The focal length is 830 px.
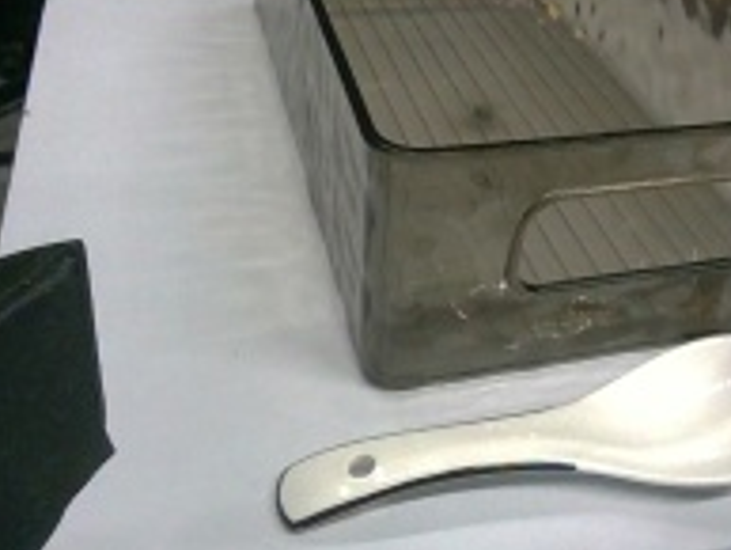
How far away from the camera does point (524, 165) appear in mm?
178

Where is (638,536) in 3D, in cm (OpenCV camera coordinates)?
(6.4, 6.1, 19.1)

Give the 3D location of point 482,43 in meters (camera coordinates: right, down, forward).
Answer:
(0.055, -0.107, 0.376)

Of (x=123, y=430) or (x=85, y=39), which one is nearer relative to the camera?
(x=123, y=430)

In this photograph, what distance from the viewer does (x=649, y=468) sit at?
0.629ft

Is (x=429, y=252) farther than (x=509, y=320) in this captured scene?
No

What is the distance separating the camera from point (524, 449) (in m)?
0.191

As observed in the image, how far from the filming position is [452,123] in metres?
0.323

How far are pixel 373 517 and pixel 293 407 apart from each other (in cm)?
3.8

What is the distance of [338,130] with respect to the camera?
0.681 ft

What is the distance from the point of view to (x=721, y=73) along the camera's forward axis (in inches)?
11.32

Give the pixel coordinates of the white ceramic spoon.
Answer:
(607,434)

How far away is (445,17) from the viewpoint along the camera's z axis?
0.395m

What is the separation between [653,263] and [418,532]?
0.126 meters

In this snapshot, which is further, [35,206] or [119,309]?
[35,206]

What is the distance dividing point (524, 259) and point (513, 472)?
0.088 m

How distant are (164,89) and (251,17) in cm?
7.4

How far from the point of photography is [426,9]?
40.2 cm

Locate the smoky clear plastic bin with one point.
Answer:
(570,149)
